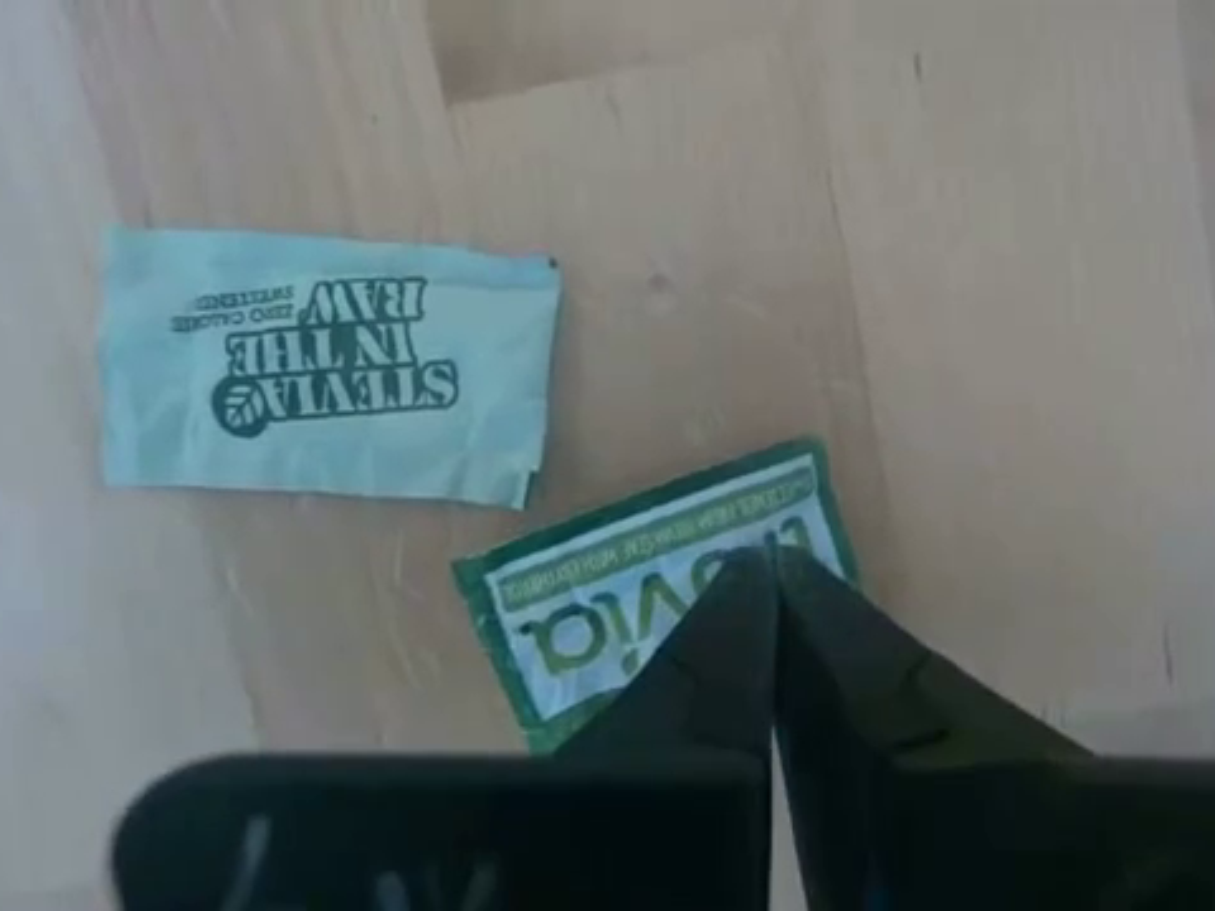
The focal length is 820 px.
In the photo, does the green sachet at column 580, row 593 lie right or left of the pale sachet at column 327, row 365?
right
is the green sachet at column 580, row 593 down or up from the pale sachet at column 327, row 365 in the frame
down
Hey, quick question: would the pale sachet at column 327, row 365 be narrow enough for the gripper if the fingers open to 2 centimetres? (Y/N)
N
